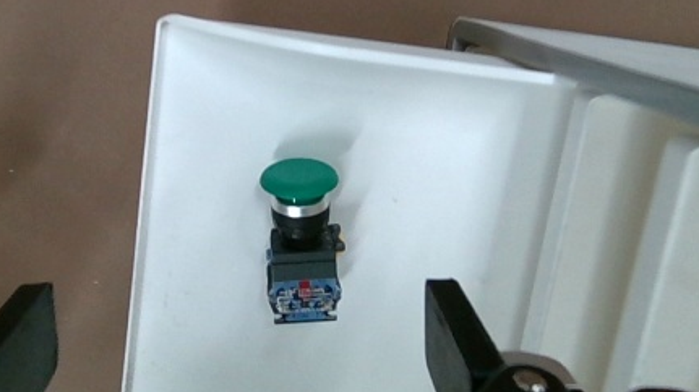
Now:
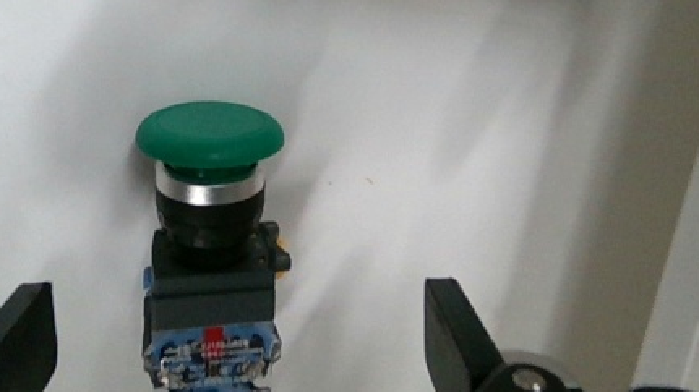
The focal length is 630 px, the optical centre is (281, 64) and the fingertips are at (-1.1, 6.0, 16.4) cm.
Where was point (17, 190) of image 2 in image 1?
[198, 207]
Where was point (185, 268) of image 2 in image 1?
[288, 249]
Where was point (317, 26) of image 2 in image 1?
[359, 115]
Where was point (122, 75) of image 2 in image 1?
[251, 145]
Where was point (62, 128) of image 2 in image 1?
[221, 174]
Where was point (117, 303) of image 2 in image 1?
[253, 267]
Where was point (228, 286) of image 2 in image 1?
[311, 259]
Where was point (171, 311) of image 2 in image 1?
[281, 272]
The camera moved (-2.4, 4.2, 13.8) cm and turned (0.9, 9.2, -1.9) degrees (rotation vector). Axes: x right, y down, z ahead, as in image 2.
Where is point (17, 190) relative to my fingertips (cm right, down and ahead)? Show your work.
Same point in image 1: (198, 207)
Lens distortion: small
With the camera's turn undone = (198, 207) rotated by (-0.9, -9.2, 1.9) degrees = (86, 218)
Disparity in x = 86 − 17 = 69 px
Pixels from centre = 86 − 281 = -195 px
Depth = (focal length × move right − pixels from centre × move ahead) / disparity = (630 × (-2.4) − (-195) × 13.8) / 69 = (-1512 − (-2691)) / 69 = 1179 / 69 = 17.1 cm
Right of the camera = (x − centre x) × depth / focal length = (17 − 281) × 17.1 / 630 = -7.2 cm
Down from the camera = (y − centre y) × depth / focal length = (190 − 64) × 17.1 / 630 = 3.4 cm
From the fingertips = (right, down, depth) − fingertips = (-7.2, 3.4, 17.1) − (-1.1, 6.0, 16.4) = (-6.1, -2.6, 0.7) cm
Would the fingertips close on that exact spot? no
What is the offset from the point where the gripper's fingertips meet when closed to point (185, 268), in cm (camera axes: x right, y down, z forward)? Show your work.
Same point in image 1: (288, 249)
Lens distortion: small
With the camera's turn undone = (288, 249) rotated by (-0.9, -9.2, 1.9) degrees = (179, 261)
Disparity in y = 261 − 268 = -7 px, too small to triangulate
Estimated depth ≈ 16.4 cm
Right of the camera = (x − centre x) × depth / focal length = (185 − 281) × 16.4 / 630 = -2.5 cm
Down from the camera = (y − centre y) × depth / focal length = (268 − 64) × 16.4 / 630 = 5.3 cm
From the fingertips = (right, down, depth) − fingertips = (-2.5, 5.3, 16.4) − (-1.1, 6.0, 16.4) = (-1.4, -0.7, 0.0) cm
Would the fingertips close on that exact spot? yes
